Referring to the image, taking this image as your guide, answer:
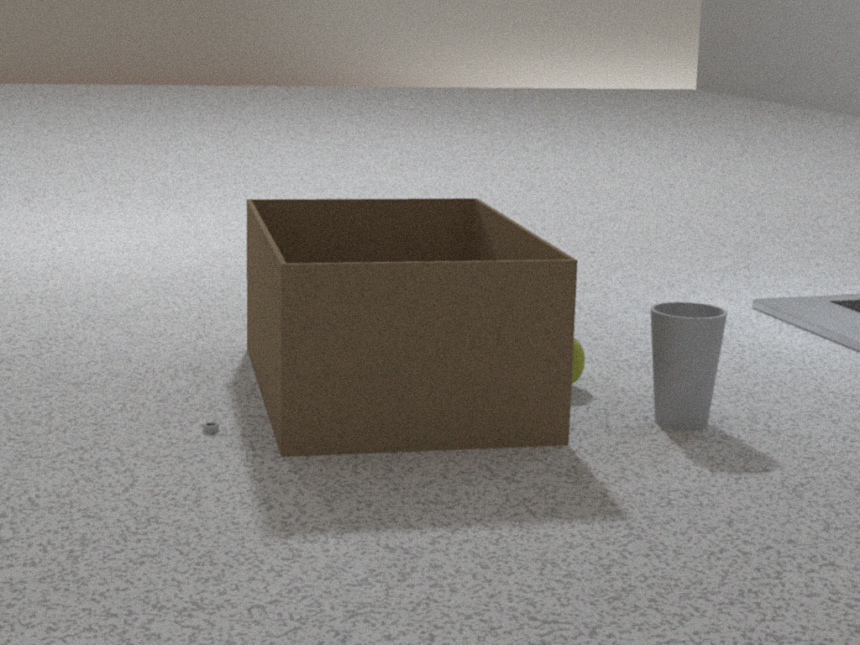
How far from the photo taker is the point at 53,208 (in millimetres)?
2555

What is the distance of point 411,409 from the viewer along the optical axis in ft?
4.108

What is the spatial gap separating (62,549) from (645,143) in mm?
3116

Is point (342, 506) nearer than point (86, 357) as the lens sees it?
Yes

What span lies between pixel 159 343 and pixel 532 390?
0.530 metres

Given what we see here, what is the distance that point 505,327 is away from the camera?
125.2 cm

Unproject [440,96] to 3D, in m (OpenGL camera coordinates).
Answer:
(0.041, 0.874, -5.506)

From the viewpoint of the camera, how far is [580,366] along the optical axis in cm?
145.4

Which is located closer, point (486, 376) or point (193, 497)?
point (193, 497)

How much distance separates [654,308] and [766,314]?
0.539 meters

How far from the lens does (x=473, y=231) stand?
1.616 m

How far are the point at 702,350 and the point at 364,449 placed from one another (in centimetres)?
32.7

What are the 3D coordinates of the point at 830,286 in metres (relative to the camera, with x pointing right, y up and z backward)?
(0.570, 0.051, -2.033)

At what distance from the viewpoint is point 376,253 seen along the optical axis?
1600mm

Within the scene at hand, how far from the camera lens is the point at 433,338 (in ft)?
4.073

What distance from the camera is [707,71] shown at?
618.1 centimetres

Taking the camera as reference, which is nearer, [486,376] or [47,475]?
[47,475]
